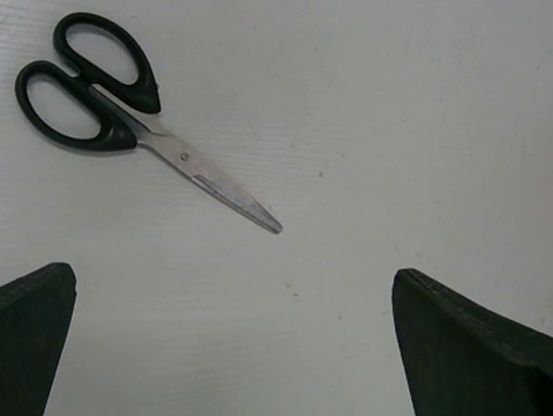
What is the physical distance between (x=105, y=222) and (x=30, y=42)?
92 millimetres

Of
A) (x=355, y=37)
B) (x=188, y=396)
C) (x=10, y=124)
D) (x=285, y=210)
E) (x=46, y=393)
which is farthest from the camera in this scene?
(x=355, y=37)

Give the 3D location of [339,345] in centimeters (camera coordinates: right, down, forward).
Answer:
(3.8, 8.5, 32.7)

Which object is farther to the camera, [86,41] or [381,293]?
[381,293]

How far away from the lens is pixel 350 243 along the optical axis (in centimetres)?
33.0

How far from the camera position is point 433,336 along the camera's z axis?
0.387ft

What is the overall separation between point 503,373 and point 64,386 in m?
0.225

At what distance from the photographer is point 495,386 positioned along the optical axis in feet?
0.291

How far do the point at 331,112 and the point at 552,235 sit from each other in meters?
0.224

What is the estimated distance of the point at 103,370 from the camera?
259 mm

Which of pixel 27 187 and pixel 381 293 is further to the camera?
pixel 381 293

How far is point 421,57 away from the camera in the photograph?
0.356m

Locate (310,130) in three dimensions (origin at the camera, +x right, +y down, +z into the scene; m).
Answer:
(0.020, -0.046, 0.316)

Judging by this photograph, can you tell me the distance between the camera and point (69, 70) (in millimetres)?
249

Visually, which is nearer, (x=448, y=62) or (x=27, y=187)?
(x=27, y=187)

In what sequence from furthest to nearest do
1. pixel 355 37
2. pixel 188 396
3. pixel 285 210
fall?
pixel 355 37
pixel 285 210
pixel 188 396

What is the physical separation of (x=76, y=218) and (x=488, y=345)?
0.690 ft

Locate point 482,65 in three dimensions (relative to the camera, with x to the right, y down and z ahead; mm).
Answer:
(146, -101, 384)

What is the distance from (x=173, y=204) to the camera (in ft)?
0.905

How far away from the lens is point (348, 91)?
328 mm

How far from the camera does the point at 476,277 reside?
38.3 centimetres

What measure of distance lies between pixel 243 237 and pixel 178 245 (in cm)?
3.8

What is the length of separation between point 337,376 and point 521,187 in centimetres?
20.4
